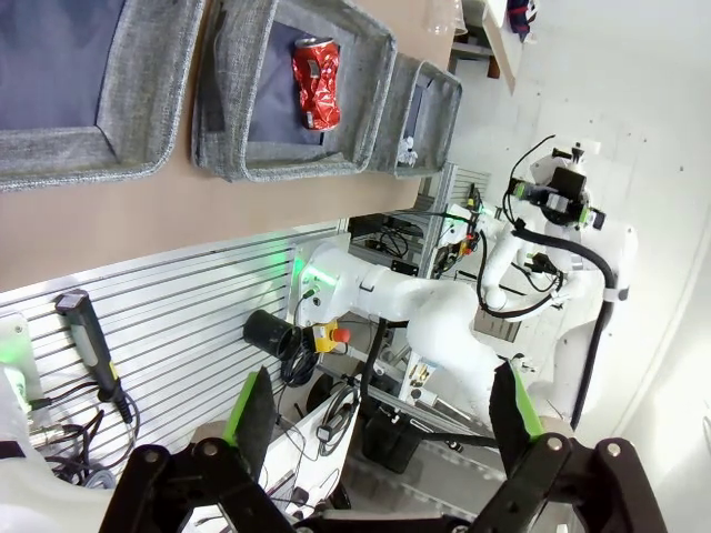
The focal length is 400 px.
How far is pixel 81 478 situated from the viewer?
1.552ft

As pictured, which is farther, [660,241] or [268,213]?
[660,241]

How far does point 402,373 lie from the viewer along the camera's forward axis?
2.215 metres

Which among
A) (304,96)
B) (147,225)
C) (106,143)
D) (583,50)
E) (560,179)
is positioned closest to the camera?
(106,143)

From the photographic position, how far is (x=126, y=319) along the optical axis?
1.786 feet

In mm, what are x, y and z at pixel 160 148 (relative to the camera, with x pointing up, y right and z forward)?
(101, -163, 288)

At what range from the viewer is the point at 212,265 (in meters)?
0.685

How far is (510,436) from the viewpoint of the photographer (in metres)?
0.117

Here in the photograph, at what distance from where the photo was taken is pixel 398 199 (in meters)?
0.944

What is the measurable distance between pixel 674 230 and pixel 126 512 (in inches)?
149.56

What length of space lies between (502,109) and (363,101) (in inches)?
122.78

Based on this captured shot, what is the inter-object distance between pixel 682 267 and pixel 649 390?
1.119 m

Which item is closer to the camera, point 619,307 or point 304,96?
point 304,96

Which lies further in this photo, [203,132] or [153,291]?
[153,291]

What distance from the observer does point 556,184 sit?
0.550 m

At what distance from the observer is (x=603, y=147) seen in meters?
2.873

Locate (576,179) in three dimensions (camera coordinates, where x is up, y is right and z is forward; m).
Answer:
(0.141, 0.326, 0.540)

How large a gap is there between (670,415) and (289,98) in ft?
10.701

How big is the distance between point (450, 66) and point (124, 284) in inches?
140.68

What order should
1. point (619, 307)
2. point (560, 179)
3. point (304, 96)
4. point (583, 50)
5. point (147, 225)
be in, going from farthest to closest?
point (583, 50), point (619, 307), point (560, 179), point (304, 96), point (147, 225)

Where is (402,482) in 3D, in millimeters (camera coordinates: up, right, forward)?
(-1590, 313, 2748)

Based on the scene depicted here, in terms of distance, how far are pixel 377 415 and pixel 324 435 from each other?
1750 mm

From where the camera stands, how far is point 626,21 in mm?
2415
